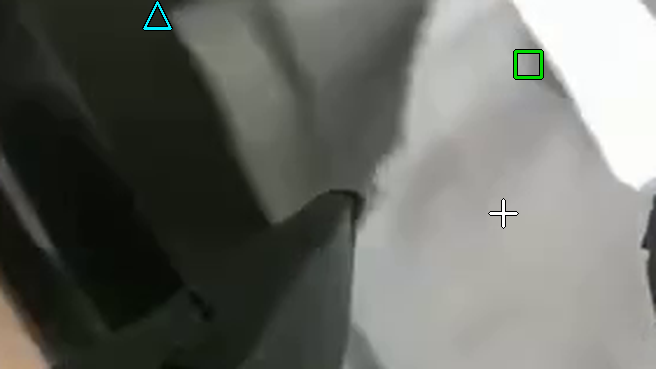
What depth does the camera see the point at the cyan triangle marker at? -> 0.143 meters.
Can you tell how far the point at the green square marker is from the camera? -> 0.159 meters.
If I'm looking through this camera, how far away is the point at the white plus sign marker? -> 0.162 meters.
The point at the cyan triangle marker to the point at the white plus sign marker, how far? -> 0.081 meters.
